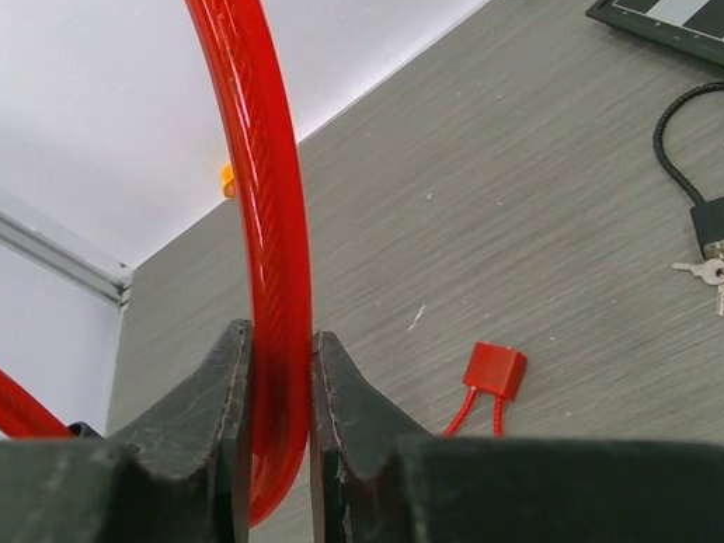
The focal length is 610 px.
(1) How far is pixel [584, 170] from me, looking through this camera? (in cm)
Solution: Looks like 46.7 centimetres.
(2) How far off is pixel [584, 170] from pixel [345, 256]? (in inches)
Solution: approx 8.8 inches
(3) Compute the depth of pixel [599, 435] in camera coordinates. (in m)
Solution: Looks like 0.364 metres.
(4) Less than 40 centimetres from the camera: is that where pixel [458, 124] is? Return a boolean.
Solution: false
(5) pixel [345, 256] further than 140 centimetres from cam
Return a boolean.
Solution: false
